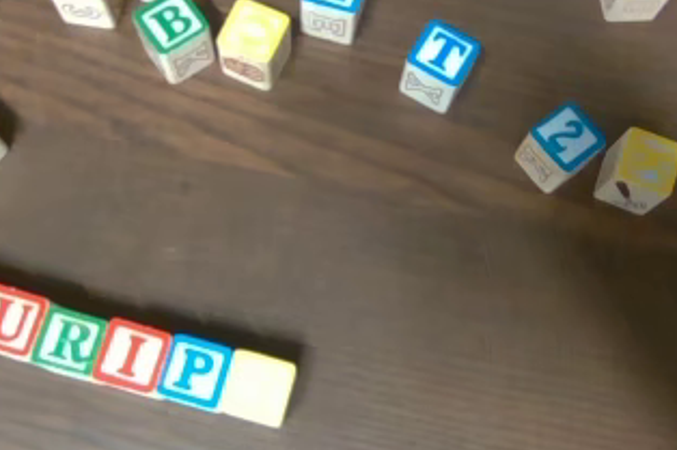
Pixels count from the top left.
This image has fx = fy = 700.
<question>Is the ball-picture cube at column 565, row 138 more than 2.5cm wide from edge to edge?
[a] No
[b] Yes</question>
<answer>[b] Yes</answer>
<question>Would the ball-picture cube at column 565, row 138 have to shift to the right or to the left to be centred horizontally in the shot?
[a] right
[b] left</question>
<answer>[b] left</answer>
